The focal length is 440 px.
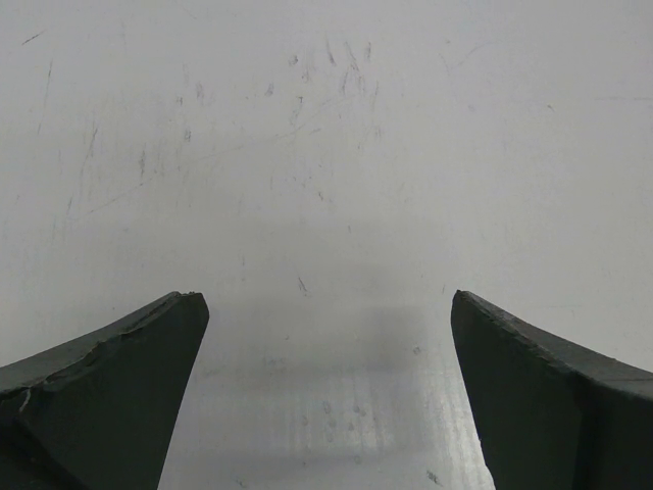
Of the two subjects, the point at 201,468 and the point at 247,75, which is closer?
the point at 201,468

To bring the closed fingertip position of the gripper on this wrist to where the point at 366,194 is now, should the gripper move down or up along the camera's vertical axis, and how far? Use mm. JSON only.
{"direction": "up", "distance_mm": 44}

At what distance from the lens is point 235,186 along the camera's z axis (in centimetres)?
21.8

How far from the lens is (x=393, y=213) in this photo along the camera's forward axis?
21.4 cm

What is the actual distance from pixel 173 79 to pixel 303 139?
0.259 feet

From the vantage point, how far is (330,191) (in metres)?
0.22

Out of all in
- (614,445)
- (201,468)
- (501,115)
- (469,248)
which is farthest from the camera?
(501,115)

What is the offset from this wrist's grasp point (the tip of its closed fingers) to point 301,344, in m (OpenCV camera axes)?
(-0.010, 0.024, 0.046)

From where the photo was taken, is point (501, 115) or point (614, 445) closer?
point (614, 445)

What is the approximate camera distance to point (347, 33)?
0.25 metres

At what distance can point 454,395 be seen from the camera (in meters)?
0.19

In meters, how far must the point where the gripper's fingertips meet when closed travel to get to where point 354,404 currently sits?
0.06

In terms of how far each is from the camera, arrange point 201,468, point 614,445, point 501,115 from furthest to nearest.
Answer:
point 501,115 > point 201,468 > point 614,445

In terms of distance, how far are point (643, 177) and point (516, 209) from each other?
69 mm

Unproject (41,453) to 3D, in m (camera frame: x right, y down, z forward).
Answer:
(-0.045, 0.033, 0.068)

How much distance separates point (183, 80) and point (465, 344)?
0.20 meters

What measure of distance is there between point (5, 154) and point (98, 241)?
0.07 meters

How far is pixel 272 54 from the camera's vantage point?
0.792 feet

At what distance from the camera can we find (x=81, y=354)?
0.09 meters

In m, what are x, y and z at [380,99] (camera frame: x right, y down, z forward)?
(0.028, -0.076, 0.233)

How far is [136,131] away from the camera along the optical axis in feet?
0.74

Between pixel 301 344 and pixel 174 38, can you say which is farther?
pixel 174 38

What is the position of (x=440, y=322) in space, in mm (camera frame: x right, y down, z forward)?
(51, 35, 199)

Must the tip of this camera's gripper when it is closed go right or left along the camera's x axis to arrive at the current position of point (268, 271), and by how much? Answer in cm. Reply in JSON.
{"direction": "left", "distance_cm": 2.5}

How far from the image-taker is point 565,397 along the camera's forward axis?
0.08 meters

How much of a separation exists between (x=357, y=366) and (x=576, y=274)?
11.2 centimetres

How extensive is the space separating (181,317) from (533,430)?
0.321ft
